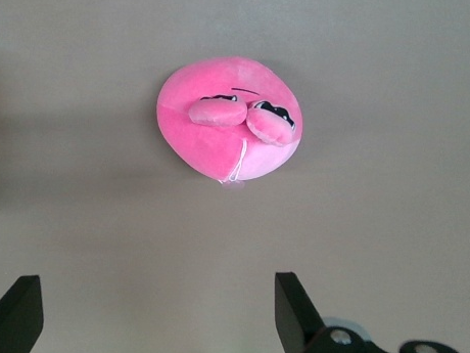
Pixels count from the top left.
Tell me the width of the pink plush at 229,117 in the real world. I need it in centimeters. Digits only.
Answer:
17.1
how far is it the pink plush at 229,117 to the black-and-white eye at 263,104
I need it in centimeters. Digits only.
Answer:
4.8
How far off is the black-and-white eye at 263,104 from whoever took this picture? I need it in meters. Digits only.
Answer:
0.431
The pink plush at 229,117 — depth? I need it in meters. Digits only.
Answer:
0.408
